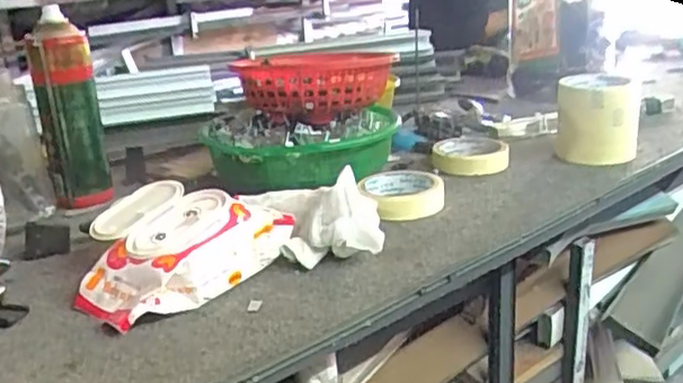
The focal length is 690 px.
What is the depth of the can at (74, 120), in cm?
76.1
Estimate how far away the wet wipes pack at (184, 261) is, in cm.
59.3
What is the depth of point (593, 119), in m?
0.801
